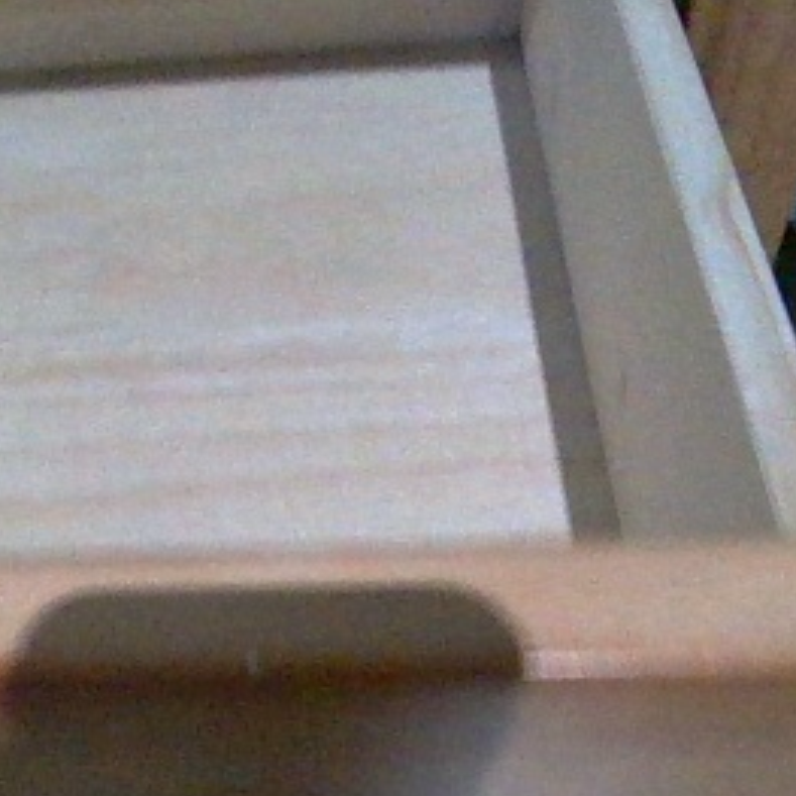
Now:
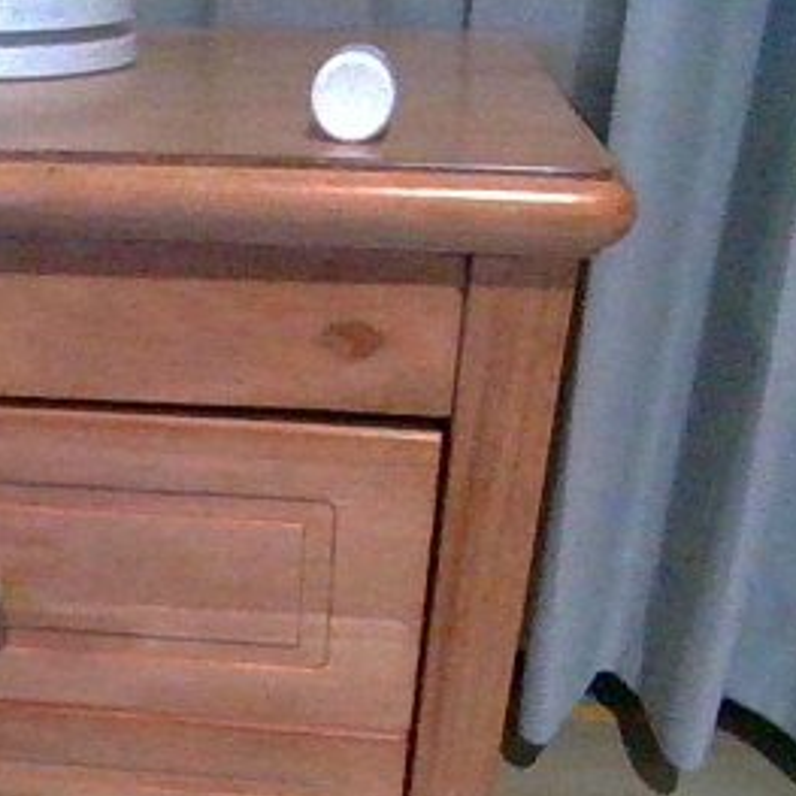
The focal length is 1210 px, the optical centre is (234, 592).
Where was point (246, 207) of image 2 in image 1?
out of view
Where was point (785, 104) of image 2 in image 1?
out of view
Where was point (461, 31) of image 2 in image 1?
out of view
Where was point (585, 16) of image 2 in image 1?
out of view
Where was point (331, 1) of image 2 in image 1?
out of view
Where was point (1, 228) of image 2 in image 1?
out of view
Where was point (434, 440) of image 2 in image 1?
out of view
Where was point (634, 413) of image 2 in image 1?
out of view
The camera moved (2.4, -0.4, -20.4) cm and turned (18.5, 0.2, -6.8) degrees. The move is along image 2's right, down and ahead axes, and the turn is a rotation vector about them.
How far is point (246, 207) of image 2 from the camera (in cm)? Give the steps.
Same point in image 1: out of view, so can't triangulate
Estimated depth ≈ 42.2 cm
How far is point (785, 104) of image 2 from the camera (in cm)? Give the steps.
Same point in image 1: out of view, so can't triangulate
Estimated depth ≈ 69.2 cm
